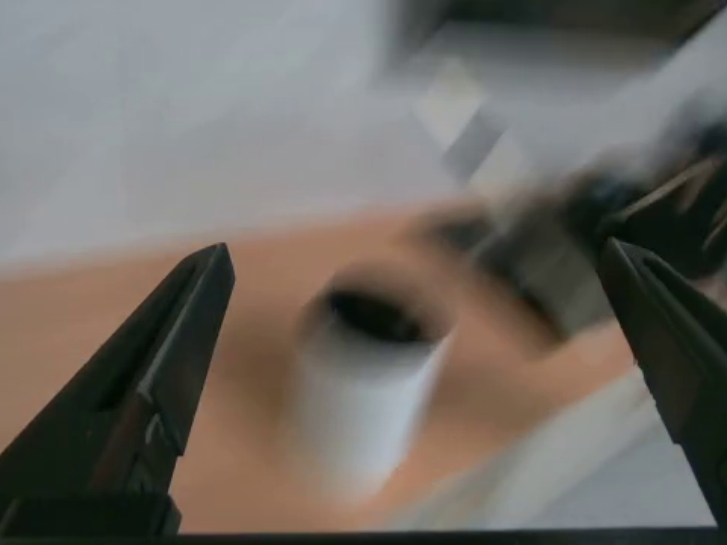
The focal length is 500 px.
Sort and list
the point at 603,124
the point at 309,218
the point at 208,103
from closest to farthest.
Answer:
the point at 208,103, the point at 309,218, the point at 603,124

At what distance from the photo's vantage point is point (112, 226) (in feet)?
2.71

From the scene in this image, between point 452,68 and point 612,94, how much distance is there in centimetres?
61.8

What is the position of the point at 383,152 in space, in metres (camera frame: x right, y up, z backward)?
(0.045, 0.267, -1.099)

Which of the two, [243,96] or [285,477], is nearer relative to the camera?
[285,477]

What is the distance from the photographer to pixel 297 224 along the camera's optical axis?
1.07 meters

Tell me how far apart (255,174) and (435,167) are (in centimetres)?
49.5

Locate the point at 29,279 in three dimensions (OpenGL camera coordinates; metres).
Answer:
(-0.500, -0.010, -0.752)

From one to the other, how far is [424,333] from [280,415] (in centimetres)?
23.4

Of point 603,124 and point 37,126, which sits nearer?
point 37,126

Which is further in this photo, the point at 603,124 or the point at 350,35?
the point at 603,124

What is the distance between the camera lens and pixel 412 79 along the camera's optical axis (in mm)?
1018

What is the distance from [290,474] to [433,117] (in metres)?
0.85

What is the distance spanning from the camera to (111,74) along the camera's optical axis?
69.5cm

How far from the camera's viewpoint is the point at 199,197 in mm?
886

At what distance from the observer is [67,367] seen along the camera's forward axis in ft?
2.08

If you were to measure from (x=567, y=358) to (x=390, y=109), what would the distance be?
606 mm

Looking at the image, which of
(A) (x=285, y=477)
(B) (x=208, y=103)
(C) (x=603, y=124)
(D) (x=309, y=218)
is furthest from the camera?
(C) (x=603, y=124)

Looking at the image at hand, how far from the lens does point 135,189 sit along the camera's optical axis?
2.668ft

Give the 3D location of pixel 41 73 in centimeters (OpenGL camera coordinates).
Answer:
(-41.4, 25.7, -64.8)

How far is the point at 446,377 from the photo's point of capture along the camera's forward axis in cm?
76.6

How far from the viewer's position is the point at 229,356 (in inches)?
27.75

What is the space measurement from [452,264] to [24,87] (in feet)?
2.57
